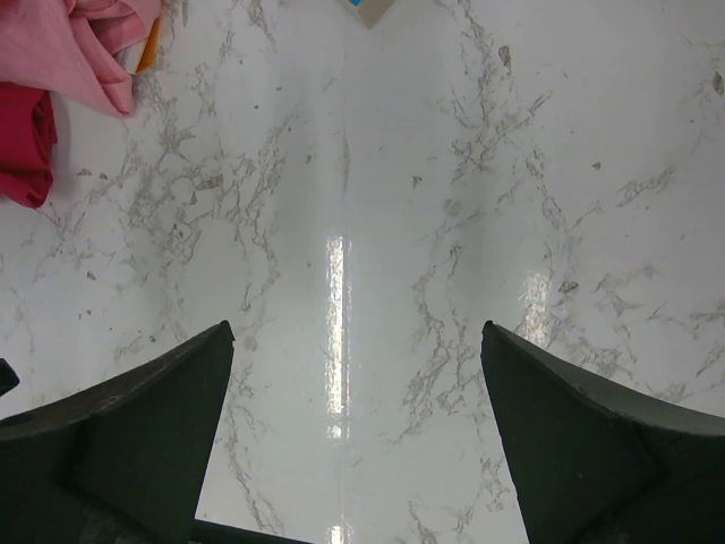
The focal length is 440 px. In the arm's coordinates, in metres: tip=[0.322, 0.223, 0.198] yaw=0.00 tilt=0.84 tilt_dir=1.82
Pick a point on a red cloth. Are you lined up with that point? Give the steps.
Red cloth: at (28, 136)
Going straight down, the gripper lands at: (423, 286)
Error right in the picture: about -0.317 m
Error up in the picture: about 0.122 m
Picture right, in the arm's axes = (cos(yaw), sin(yaw)) = (cos(0.00), sin(0.00)) = (1.000, 0.000)
Picture up, in the arm's axes = (-sin(yaw), cos(yaw)) = (0.000, 1.000)
Move = error right * picture right + error up * picture up = -0.317 * (1.000, 0.000) + 0.122 * (0.000, 1.000) = (-0.317, 0.122) m
Target = tip + move = (0.322, 0.223) + (-0.317, 0.122) = (0.005, 0.345) m
Length of the move = sqrt((-0.317)^2 + 0.122^2) = 0.340 m
Lined up (within 0.02 m)? 0.340 >= 0.02, so no
